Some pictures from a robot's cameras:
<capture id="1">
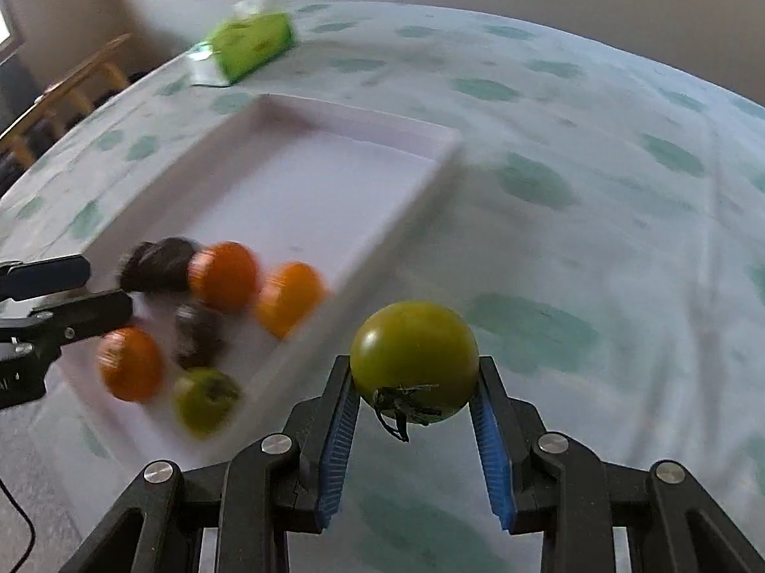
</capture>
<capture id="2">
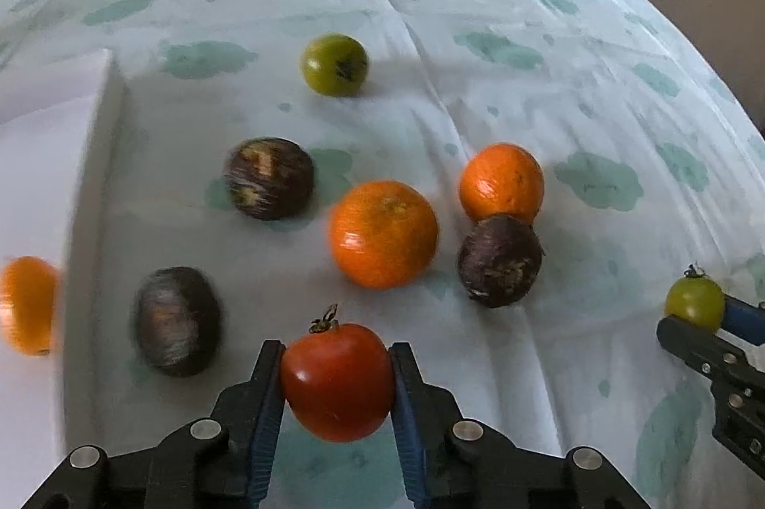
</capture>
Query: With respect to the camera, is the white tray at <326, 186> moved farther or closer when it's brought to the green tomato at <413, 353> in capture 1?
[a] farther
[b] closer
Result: [b] closer
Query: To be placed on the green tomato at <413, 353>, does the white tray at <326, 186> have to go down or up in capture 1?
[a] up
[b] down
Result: [b] down
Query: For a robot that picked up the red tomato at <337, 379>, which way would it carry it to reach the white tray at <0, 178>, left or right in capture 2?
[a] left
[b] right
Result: [a] left
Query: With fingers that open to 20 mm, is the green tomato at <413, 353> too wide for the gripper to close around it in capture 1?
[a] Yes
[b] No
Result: [a] Yes
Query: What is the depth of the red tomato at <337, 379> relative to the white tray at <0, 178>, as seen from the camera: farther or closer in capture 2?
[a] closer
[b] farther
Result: [a] closer
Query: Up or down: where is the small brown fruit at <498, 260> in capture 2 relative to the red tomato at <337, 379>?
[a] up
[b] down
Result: [a] up
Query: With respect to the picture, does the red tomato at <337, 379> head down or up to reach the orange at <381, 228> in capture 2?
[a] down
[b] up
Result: [b] up
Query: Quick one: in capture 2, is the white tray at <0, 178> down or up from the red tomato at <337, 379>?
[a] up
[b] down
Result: [a] up
